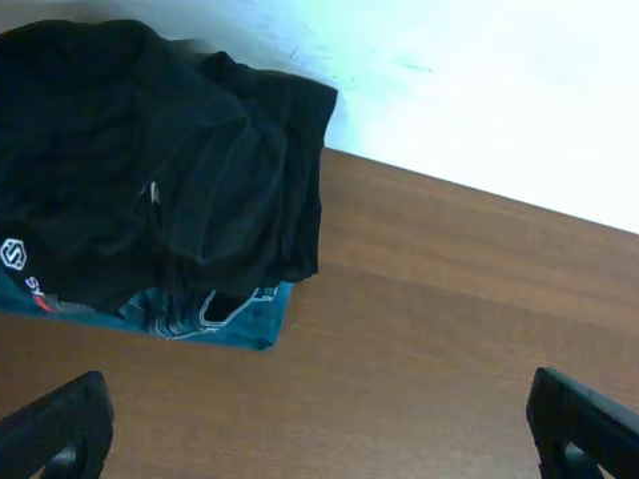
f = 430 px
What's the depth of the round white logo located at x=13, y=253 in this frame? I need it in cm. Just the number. 31.6
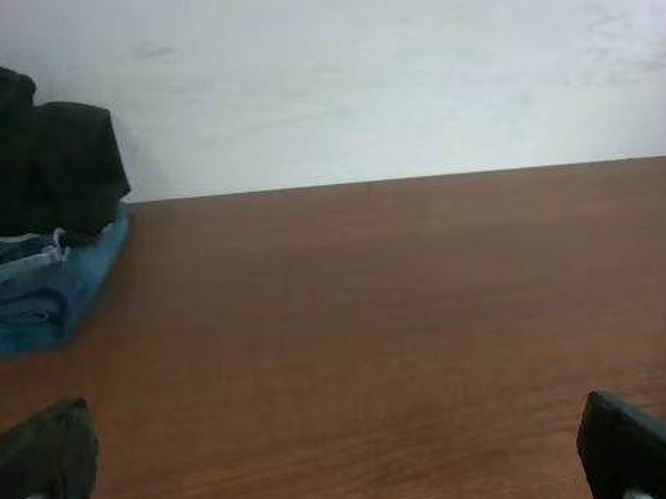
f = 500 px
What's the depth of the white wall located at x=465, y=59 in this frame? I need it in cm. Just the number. 60.5
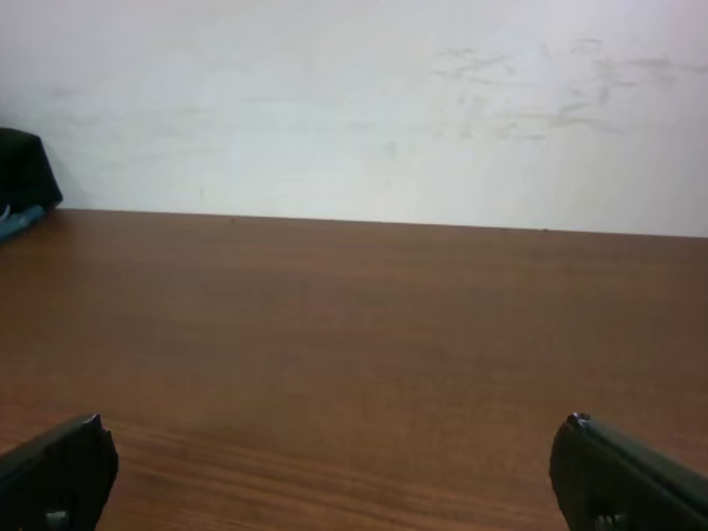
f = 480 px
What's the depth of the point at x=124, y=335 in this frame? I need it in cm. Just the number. 42.8
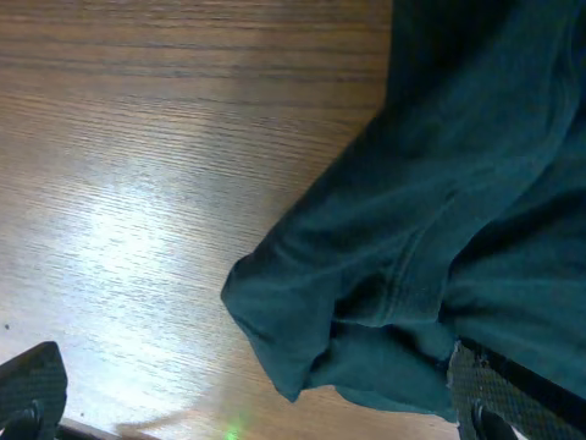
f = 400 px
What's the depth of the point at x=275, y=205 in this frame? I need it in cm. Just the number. 18.2
